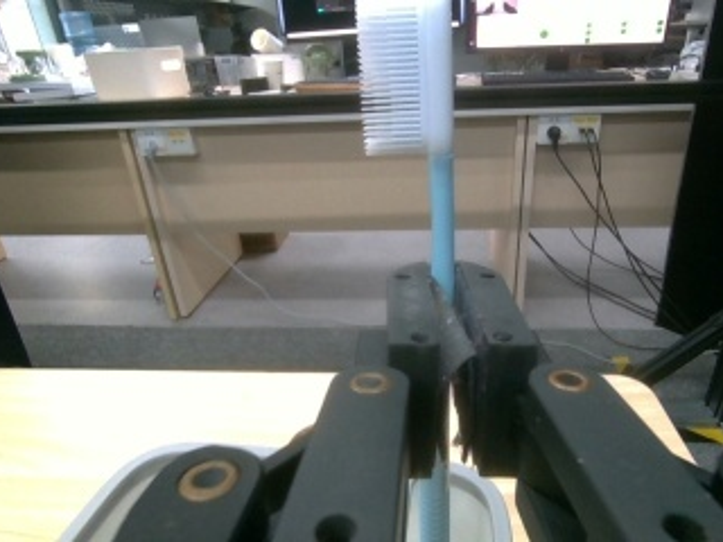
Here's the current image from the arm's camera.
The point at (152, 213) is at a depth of 1.6 m.
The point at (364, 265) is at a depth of 2.1 m.
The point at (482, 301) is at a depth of 0.1 m.
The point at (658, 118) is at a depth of 1.3 m.
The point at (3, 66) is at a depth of 1.7 m.
